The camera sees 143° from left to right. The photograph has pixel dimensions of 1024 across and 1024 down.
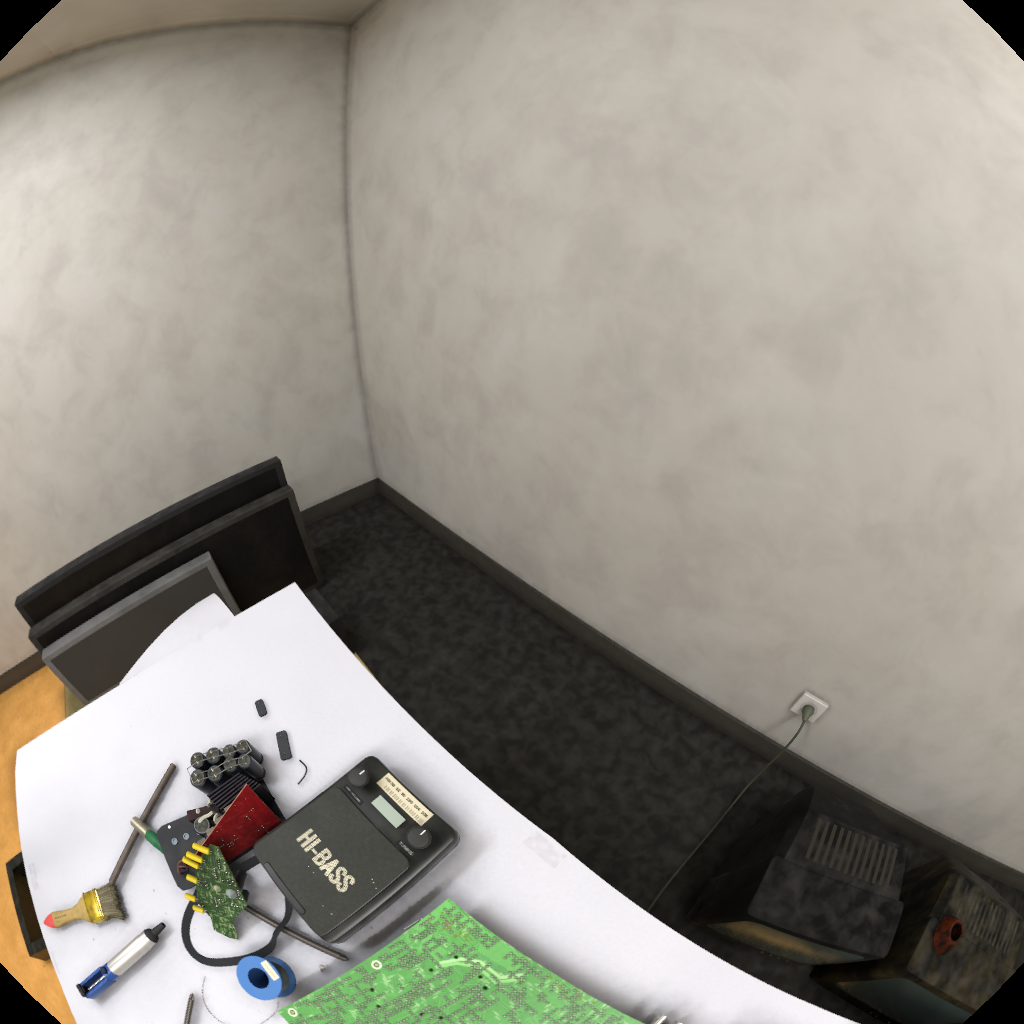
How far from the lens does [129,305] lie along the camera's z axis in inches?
36.62

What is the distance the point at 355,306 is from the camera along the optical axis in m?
1.652

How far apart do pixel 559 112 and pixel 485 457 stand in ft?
3.572

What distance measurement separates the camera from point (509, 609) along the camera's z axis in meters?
1.529

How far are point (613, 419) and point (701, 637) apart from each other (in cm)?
63.3

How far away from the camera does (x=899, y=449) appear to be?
49.4cm

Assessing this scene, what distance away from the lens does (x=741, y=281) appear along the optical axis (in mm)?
598

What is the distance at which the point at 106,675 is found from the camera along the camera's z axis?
842 millimetres

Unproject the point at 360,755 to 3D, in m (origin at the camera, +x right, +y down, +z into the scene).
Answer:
(-0.162, 0.260, 0.365)

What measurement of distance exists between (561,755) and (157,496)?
6.138 ft

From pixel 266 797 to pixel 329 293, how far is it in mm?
1877

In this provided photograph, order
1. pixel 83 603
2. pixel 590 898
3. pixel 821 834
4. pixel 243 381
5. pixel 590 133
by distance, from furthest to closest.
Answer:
pixel 243 381, pixel 83 603, pixel 590 133, pixel 821 834, pixel 590 898

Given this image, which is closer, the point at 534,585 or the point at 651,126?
the point at 651,126

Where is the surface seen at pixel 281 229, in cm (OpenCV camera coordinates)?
(-96.3, -118.0, 124.2)

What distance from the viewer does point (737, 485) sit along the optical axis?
2.578 ft

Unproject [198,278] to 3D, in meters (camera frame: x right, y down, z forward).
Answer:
(-1.233, -0.919, 1.098)

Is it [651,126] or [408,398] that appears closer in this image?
[651,126]

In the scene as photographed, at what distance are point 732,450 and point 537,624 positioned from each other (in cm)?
95.8

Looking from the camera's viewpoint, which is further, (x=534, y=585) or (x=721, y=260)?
(x=534, y=585)

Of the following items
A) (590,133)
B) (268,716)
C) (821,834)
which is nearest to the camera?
(268,716)

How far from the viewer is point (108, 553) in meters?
0.885

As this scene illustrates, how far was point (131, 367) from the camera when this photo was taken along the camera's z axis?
41.02 inches

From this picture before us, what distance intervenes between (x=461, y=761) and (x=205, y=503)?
118.0 centimetres
